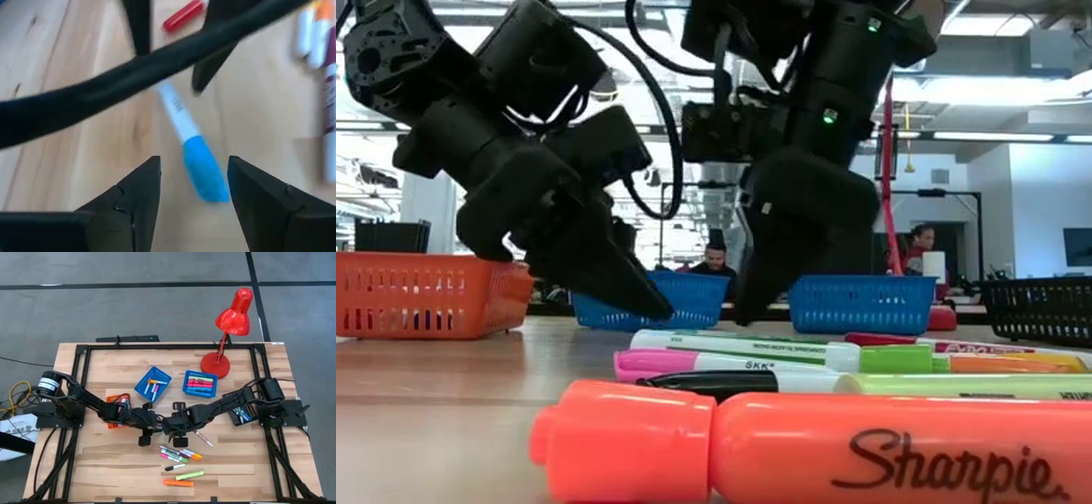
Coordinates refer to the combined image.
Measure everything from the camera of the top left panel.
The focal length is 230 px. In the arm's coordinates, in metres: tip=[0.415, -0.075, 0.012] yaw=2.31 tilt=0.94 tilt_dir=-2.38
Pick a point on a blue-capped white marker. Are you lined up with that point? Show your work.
Blue-capped white marker: at (191, 150)
Going straight down, the gripper lands at: (194, 176)
Error right in the picture ≈ -0.001 m
Error up in the picture ≈ 0.015 m
Picture right, in the arm's axes = (cos(yaw), sin(yaw)) = (cos(2.31), sin(2.31)) = (-0.674, 0.739)
Picture up, in the arm's axes = (-sin(yaw), cos(yaw)) = (-0.739, -0.674)
Move = error right * picture right + error up * picture up = -0.001 * (-0.674, 0.739) + 0.015 * (-0.739, -0.674) = (-0.010, -0.011) m
New position = tip + move = (0.415, -0.075) + (-0.010, -0.011) = (0.405, -0.086) m
Length of the move = sqrt((-0.010)^2 + (-0.011)^2) = 0.015 m
Lined up (within 0.02 m)? 0.015 < 0.02, so yes
